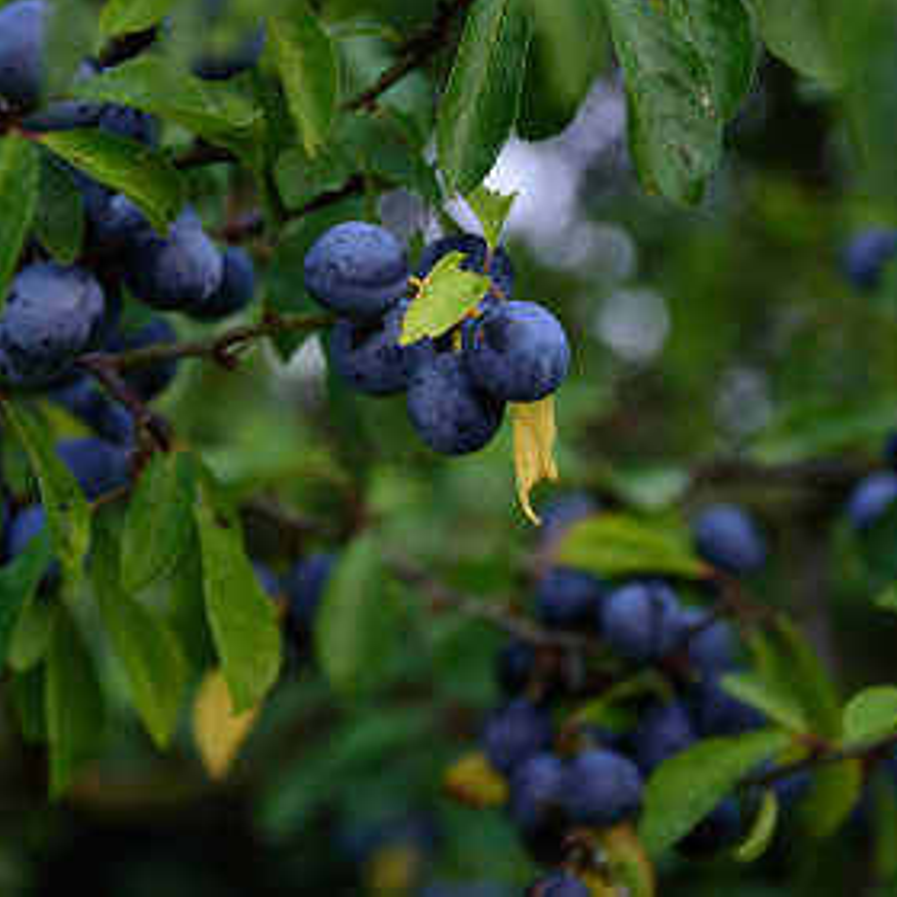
How much jaw opening does the dark blue fruit seen at (59,309) require? Reply in plain English.
The true width of the dark blue fruit seen at (59,309) is 0.5 inches.
What is the depth value of the yellow leaf seen at (533,446)? Reply in plain English.
The distance from the camera to the yellow leaf seen at (533,446) comes out to 9.8 inches.
What's the camera's distance to the dark blue fruit seen at (59,309)? Reply in plain English.
The depth of the dark blue fruit seen at (59,309) is 9.3 inches.
